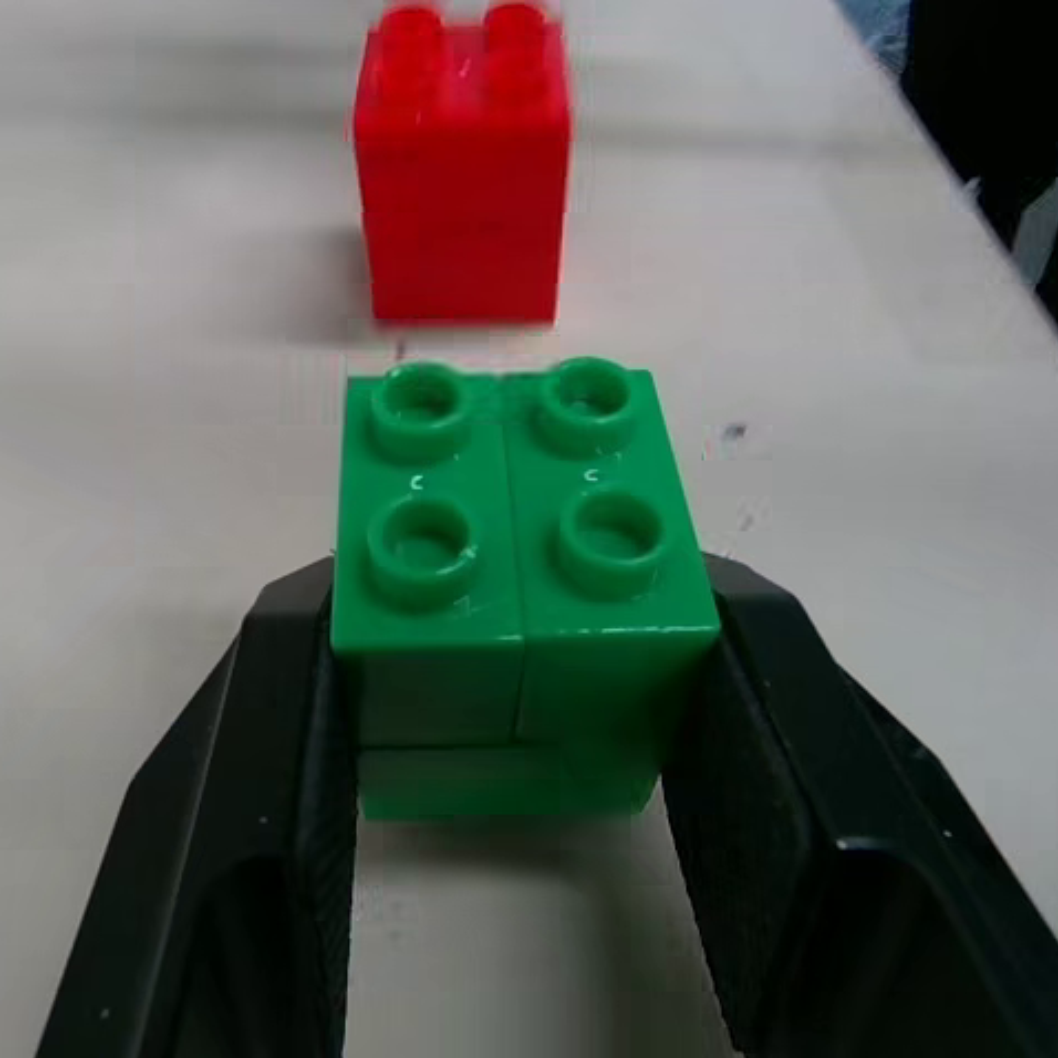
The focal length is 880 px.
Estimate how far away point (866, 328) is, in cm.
14.4
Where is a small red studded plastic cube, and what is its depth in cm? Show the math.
Pixel: (459, 100)
Endpoints: (357, 162), (567, 162)
Apparent size = 567 - 357 = 210 px
Actual size ≈ 3.0 cm
Distance = focal length * actual size / apparent size = 880 * 3.0 / 210 = 12.6 cm
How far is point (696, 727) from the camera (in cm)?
7.9
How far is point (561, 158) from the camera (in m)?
0.122
